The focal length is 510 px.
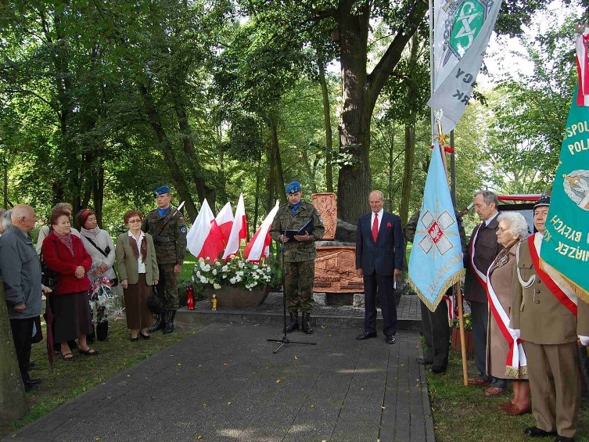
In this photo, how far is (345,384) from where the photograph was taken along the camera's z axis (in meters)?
5.18

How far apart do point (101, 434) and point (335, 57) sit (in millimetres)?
11688

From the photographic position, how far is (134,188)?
21.3 meters

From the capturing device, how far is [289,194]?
291 inches

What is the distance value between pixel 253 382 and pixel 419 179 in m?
26.9

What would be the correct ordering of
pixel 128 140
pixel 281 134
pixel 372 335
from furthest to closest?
pixel 281 134, pixel 128 140, pixel 372 335

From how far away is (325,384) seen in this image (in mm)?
5182

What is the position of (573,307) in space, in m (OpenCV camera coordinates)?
(2.01, 0.62, 3.67)

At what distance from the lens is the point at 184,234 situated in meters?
7.77

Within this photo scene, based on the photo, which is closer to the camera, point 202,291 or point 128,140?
point 202,291

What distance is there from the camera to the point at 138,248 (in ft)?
23.2

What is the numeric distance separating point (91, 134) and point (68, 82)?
340cm

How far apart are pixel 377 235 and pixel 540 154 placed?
39.4 ft

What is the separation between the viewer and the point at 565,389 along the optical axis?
3.67 m

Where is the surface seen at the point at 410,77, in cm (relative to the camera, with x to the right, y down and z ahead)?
(331, -412, 1451)

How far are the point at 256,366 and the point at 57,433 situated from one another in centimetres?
233

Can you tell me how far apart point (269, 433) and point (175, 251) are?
4.21 m

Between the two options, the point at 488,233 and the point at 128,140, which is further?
the point at 128,140

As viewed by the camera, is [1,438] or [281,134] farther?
[281,134]

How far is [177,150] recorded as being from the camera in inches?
793

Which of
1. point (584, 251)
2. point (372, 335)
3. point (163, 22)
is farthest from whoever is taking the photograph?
point (163, 22)

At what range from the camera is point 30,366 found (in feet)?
19.5

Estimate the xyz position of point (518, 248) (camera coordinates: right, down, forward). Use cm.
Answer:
(179, 22, 408)
